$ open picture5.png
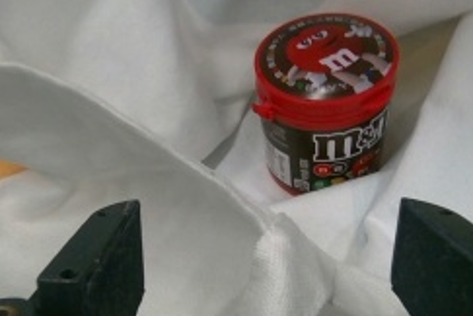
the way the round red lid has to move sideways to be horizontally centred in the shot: left.
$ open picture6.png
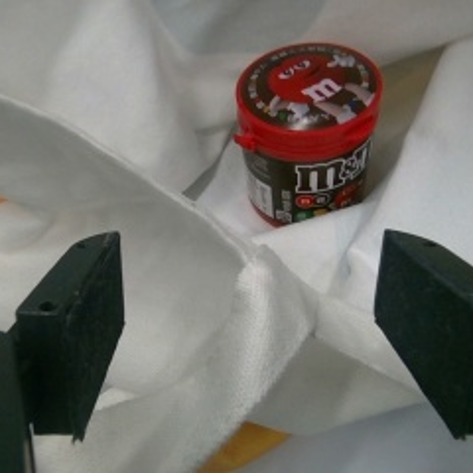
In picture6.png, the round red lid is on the right.
